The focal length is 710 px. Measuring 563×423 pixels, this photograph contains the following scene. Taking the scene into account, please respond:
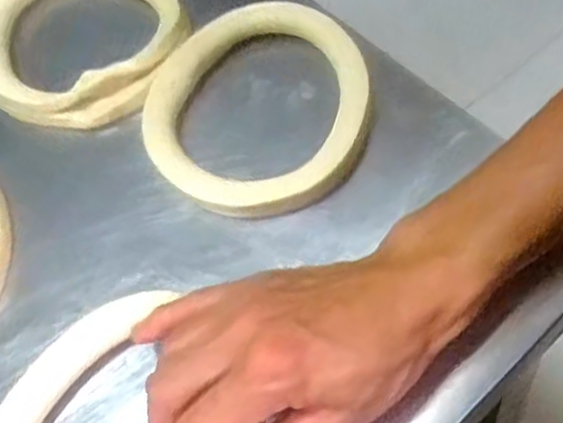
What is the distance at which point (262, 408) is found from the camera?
0.30m

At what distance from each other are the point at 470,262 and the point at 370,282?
4.7 centimetres

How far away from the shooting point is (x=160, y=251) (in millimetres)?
422

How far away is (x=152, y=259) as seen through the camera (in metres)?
0.42

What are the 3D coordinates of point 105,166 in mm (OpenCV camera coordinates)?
(-110, -28, 472)

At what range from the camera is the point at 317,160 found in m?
0.43

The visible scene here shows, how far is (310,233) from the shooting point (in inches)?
16.23

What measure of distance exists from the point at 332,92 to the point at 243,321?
0.616ft

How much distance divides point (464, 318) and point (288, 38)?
0.24 m

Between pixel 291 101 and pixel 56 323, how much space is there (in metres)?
0.19

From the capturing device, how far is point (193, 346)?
327 millimetres

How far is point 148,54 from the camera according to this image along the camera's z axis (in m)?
0.48

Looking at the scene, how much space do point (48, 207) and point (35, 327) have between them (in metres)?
0.09

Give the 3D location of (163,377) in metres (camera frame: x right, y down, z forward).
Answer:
(-0.051, 0.074, 0.325)

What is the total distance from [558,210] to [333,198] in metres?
0.14

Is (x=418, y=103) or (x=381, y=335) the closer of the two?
(x=381, y=335)

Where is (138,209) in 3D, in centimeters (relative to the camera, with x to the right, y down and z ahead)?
(-8.4, -0.1, 44.2)

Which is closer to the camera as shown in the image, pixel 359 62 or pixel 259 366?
pixel 259 366

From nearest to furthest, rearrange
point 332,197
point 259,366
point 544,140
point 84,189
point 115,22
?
point 259,366 → point 544,140 → point 332,197 → point 84,189 → point 115,22

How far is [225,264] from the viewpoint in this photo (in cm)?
41.2

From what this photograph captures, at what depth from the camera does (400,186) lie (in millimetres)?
424

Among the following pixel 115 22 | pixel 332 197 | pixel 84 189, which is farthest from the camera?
pixel 115 22

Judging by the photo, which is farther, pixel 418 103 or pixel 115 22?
pixel 115 22
